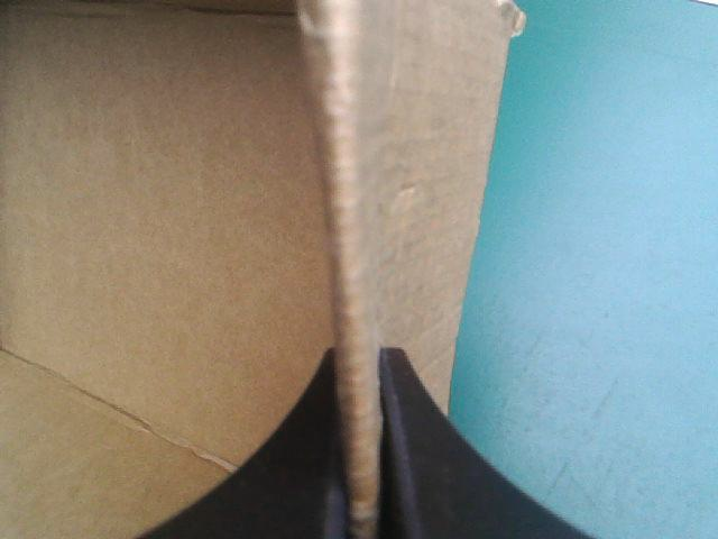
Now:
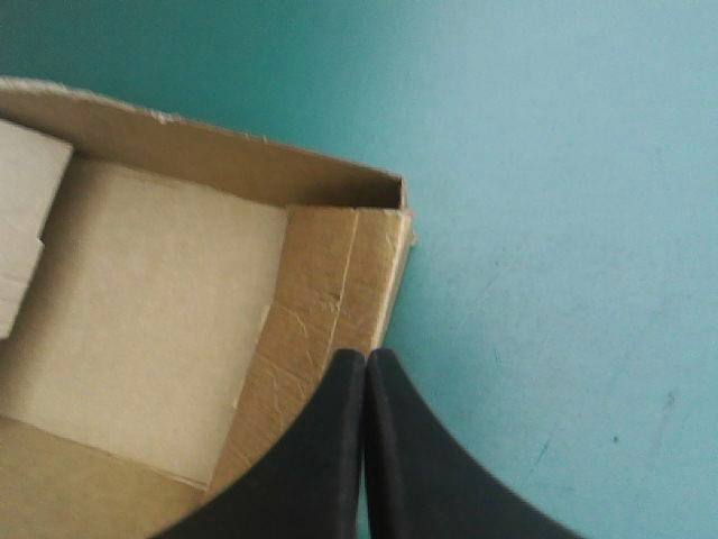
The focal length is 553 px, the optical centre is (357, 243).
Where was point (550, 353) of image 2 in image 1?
out of view
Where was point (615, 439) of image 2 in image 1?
out of view
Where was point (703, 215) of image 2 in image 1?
out of view
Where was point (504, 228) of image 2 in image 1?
out of view
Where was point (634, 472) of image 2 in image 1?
out of view
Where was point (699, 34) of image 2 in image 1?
out of view
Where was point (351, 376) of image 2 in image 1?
on the gripper
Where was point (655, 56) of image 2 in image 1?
out of view
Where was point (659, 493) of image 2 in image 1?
out of view
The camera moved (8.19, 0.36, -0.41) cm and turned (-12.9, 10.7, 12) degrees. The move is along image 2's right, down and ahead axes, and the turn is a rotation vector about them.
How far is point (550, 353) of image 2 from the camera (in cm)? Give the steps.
In image 1: out of view, so can't triangulate
Estimated depth ~ 32.5 cm
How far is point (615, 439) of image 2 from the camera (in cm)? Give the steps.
In image 1: out of view, so can't triangulate
Estimated depth ~ 31.5 cm
